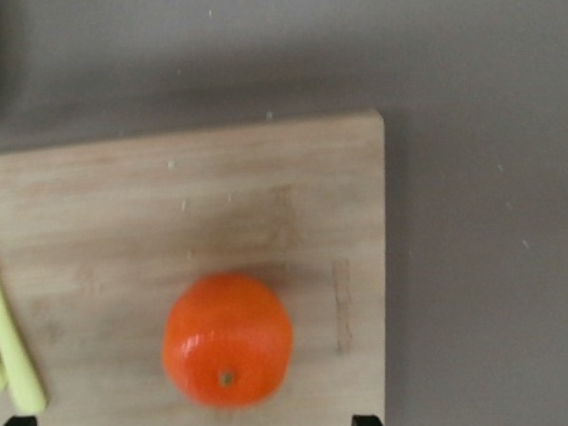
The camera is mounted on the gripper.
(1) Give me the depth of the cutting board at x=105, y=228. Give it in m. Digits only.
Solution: 0.307
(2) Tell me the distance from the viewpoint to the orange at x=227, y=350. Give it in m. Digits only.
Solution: 0.271
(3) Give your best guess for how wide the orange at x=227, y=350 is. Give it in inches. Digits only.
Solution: 2.7
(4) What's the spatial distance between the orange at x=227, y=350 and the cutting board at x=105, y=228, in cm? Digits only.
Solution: 10.1
